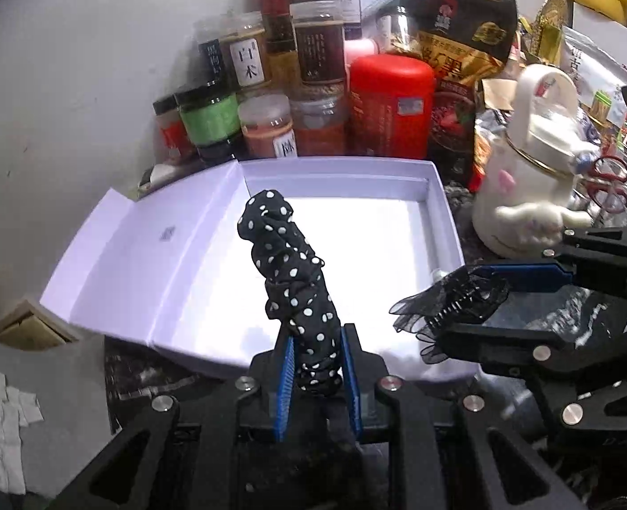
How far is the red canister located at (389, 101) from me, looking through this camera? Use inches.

Roughly 9.7 in from the viewpoint.

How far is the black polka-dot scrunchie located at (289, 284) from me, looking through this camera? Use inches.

Roughly 4.2 in from the viewpoint.

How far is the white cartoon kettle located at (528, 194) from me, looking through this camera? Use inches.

Roughly 6.8 in from the viewpoint.

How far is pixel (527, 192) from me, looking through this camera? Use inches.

Roughly 6.8 in from the viewpoint.

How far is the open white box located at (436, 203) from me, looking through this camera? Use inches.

Roughly 10.0 in from the viewpoint.

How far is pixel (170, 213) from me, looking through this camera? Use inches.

Roughly 10.9 in from the viewpoint.

